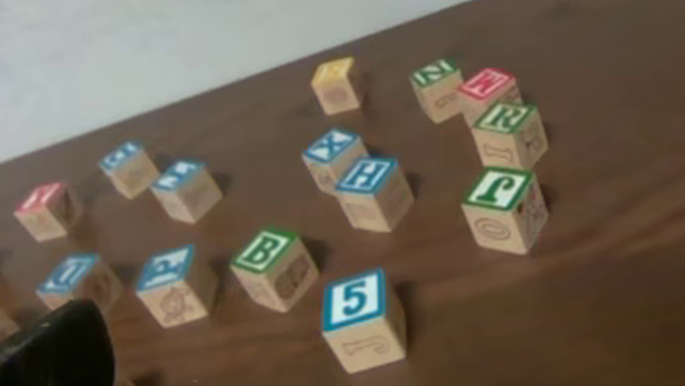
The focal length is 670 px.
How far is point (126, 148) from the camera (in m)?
0.524
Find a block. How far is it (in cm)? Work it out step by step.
Position in the image: (364, 323)
Edge pixels: (350, 279), (375, 366)
Apparent span = sqrt((375 - 350)**2 + (366 - 279)**2) = 91 px
Actual span ~ 4.1 cm
Distance from the camera = focal length * actual span / apparent span = 670 * 4.1 / 91 = 30.2 cm
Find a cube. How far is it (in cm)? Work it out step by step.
Position in the image: (505, 208)
Edge pixels: (463, 206), (545, 213)
Apparent span = sqrt((545 - 463)**2 + (213 - 206)**2) = 82 px
Actual span ~ 4.2 cm
Distance from the camera = focal length * actual span / apparent span = 670 * 4.2 / 82 = 34.3 cm
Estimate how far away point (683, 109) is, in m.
0.388
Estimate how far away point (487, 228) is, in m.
0.338
